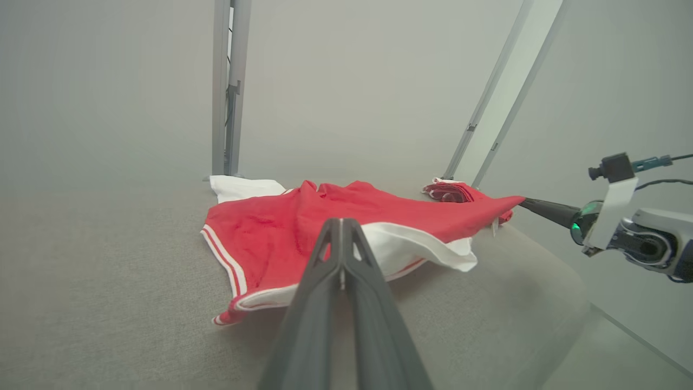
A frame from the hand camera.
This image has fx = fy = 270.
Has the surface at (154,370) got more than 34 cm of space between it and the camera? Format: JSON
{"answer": false}

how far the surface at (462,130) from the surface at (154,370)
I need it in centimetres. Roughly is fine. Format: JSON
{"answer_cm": 126}

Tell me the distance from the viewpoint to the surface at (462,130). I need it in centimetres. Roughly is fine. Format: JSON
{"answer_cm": 117}

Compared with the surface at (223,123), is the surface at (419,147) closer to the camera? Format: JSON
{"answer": false}

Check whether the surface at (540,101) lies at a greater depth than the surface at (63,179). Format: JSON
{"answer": true}

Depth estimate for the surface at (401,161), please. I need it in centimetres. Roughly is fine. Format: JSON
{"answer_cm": 109}

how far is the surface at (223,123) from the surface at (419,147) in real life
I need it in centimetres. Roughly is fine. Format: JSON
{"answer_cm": 75}

